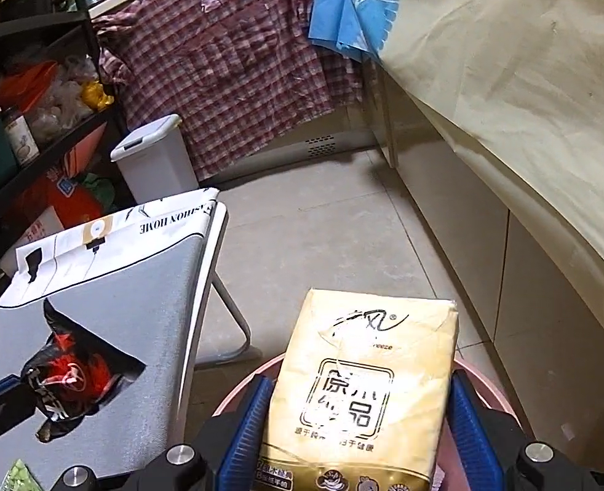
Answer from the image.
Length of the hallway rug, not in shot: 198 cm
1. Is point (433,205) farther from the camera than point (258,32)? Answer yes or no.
No.
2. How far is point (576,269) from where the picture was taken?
Maybe 13.4 centimeters.
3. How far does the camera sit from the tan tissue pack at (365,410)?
I'd say 9.5 centimeters.
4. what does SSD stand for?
Solid-state drive
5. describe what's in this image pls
A gripper with blue-padded fingers is at a tan pack with Chinese print above a pink round container, next to a grey folding table or board in a cluttered room.
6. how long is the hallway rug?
198 cm
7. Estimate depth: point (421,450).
8.4 centimeters.
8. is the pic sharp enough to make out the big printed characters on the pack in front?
Yes, mostly, despite some glare
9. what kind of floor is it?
Light grey tile
